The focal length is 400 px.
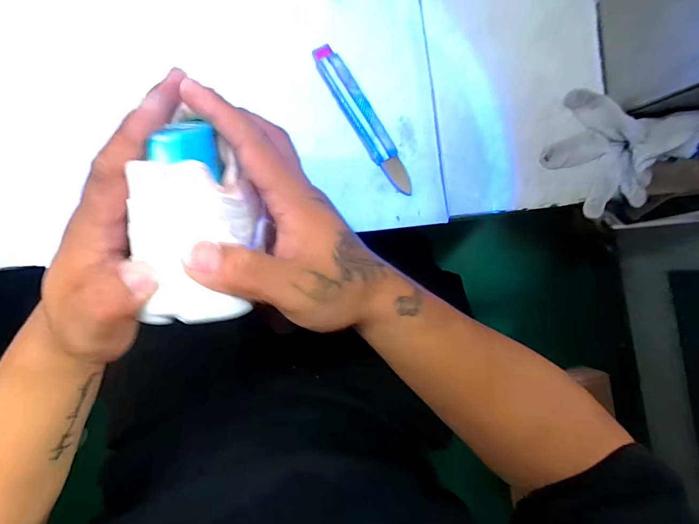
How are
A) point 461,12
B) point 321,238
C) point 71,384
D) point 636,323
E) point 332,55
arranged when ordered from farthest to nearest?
1. point 636,323
2. point 461,12
3. point 332,55
4. point 71,384
5. point 321,238

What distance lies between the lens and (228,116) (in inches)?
8.43

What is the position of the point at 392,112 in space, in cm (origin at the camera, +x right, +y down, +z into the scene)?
(4.2, -15.3, 42.0)

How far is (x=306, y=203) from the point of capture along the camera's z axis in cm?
22.4

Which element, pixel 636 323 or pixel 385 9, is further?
pixel 636 323

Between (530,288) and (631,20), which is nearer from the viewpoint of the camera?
(631,20)

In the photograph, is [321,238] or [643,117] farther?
[643,117]

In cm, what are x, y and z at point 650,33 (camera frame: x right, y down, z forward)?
(28.6, -22.1, 42.6)

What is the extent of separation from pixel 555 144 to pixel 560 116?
3.0cm

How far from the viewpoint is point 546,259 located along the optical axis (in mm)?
1274

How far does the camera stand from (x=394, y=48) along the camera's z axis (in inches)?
16.38

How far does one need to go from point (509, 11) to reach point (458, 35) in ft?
0.204

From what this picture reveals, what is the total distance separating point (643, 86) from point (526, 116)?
0.344ft

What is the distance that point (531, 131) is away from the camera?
45.5 cm

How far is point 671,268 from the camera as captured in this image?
111.2 cm

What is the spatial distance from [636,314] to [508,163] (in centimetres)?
98.4

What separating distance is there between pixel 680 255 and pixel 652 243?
0.060m

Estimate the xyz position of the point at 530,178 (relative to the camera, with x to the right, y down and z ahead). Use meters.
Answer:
(0.189, -0.089, 0.454)

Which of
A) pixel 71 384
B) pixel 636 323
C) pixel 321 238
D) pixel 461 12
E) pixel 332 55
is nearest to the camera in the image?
pixel 321 238

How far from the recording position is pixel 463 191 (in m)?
0.437

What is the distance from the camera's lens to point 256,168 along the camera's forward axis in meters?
0.219

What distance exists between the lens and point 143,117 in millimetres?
179

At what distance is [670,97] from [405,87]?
0.806ft
